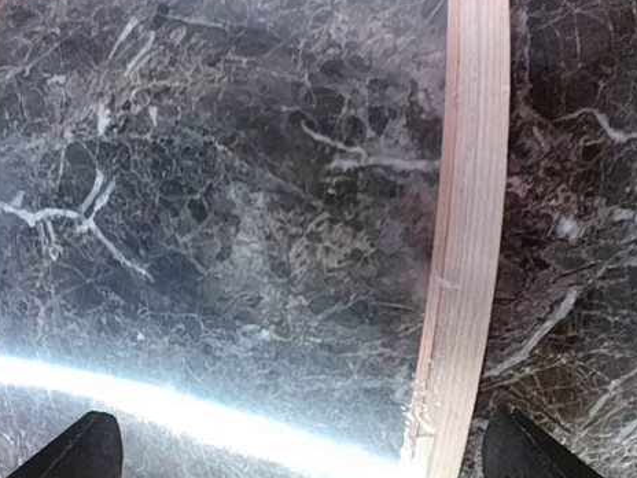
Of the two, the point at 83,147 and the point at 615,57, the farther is the point at 83,147.
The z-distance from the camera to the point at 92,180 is 200 mm.
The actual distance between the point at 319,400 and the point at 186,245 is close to 79 mm.
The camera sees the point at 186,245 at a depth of 183 mm.
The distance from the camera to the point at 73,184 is 204 mm.
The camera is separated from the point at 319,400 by 166 mm.
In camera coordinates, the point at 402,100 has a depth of 155 mm.
